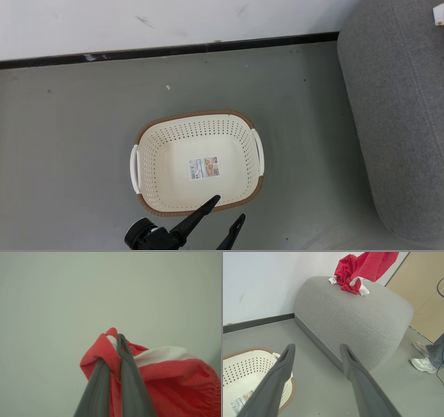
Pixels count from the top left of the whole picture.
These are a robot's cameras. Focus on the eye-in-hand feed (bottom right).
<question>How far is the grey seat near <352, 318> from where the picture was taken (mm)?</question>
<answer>466 mm.</answer>
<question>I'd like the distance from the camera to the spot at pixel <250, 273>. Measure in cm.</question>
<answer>40.4 cm.</answer>
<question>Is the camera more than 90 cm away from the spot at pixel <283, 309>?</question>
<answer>No.</answer>
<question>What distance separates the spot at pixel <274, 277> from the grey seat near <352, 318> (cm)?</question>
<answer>40.1 cm.</answer>
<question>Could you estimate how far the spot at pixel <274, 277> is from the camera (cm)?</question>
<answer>49.1 cm.</answer>
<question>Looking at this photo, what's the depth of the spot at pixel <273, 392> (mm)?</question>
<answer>59 mm.</answer>
